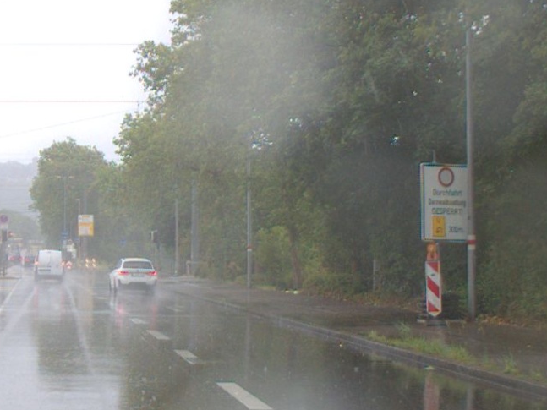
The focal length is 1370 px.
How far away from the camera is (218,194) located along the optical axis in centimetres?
1873

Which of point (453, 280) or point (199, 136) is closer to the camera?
point (199, 136)

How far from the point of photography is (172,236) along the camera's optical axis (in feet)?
61.2

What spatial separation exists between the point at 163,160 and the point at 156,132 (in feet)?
1.25

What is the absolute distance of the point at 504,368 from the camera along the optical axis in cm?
1862

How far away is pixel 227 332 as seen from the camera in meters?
18.6

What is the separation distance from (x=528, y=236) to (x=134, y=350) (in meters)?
15.0

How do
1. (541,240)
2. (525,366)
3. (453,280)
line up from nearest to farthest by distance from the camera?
(525,366) → (541,240) → (453,280)

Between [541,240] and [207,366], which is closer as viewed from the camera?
[207,366]

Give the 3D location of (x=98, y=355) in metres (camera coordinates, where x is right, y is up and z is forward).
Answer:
(-2.38, -1.96, 18.53)

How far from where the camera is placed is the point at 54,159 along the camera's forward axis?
18448 mm

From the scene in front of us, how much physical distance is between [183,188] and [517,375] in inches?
195

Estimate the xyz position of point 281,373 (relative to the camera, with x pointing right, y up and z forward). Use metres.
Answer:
(0.11, -2.18, 18.69)

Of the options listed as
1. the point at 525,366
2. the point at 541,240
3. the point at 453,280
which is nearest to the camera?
the point at 525,366

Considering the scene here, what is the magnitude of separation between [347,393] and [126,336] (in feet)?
10.1

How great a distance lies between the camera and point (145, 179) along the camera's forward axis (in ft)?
61.2

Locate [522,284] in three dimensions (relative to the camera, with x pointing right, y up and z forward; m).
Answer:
(5.19, -1.60, 29.64)

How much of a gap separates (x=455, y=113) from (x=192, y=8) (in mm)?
15777

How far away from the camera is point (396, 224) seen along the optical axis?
37715 mm

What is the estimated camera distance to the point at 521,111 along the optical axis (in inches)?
1191

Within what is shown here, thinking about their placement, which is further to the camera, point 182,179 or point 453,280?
point 453,280

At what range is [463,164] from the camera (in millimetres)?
30407

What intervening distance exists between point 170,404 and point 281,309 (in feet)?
6.41
